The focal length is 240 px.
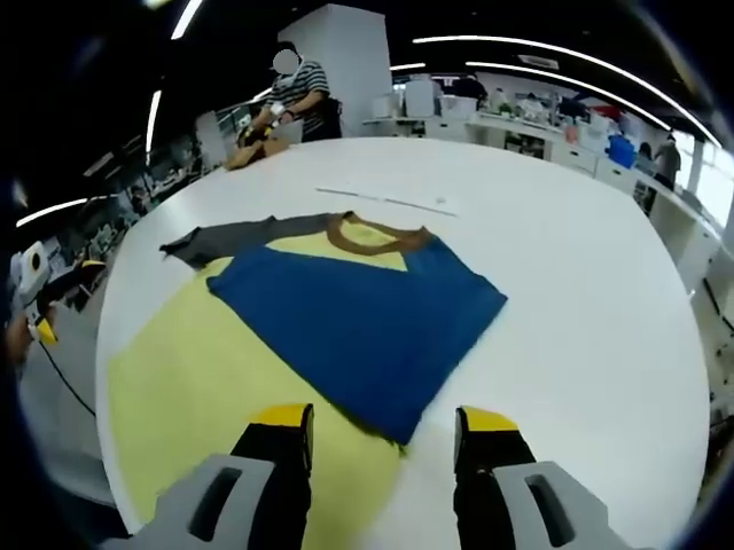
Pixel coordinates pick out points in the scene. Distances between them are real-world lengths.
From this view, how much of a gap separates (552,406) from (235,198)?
29.07 inches

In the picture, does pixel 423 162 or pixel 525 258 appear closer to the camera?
pixel 525 258

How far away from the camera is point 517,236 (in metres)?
0.267

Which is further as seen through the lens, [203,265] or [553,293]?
[203,265]

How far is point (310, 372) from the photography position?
16.4 centimetres

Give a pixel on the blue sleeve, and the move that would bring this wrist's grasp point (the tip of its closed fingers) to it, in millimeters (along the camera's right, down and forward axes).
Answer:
(356,321), offset (-29, -34, 63)

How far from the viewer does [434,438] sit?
0.125 m

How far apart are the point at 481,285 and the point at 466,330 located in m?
0.053

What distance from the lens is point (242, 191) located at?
0.575m

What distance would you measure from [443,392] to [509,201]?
1.138 feet

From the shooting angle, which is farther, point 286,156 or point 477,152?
point 286,156

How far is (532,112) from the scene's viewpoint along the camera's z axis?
316.4 centimetres

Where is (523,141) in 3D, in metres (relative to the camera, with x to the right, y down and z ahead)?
(2.674, -2.839, 3.254)

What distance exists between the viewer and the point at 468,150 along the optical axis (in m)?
0.629

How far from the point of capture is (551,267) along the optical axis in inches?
8.71

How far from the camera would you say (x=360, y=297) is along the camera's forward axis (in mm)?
210

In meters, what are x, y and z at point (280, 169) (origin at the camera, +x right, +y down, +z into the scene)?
(-0.336, -0.430, 0.703)

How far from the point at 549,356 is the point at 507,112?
18.057 ft
